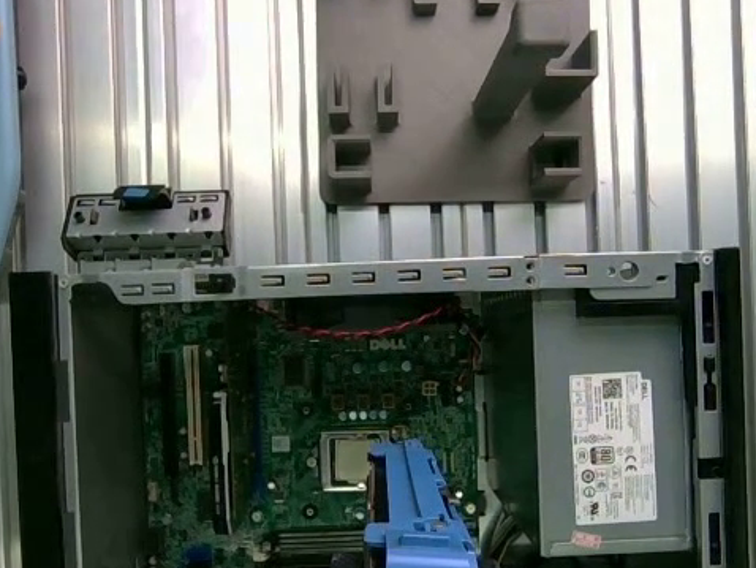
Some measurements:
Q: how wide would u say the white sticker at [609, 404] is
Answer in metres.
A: It's about 0.042m across.
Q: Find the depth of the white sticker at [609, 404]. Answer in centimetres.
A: Maybe 32.0cm.
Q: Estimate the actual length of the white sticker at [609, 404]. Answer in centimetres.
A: It's about 7.7cm long.
